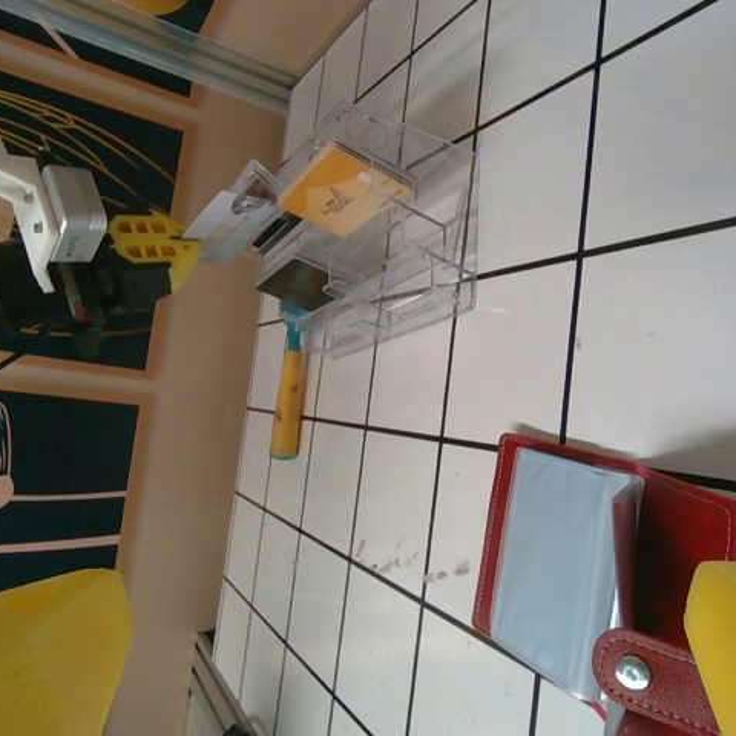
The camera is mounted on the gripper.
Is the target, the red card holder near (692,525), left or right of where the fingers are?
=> right
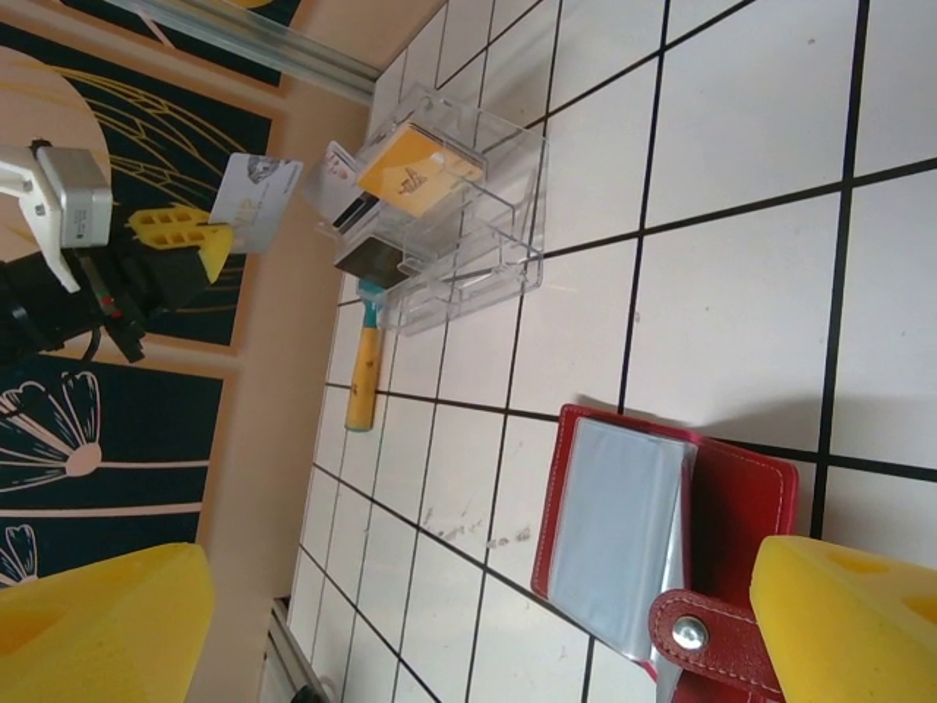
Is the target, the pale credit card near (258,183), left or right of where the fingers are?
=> left
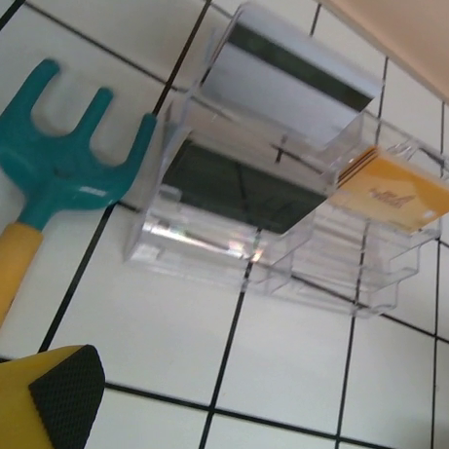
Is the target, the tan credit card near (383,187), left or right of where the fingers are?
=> right
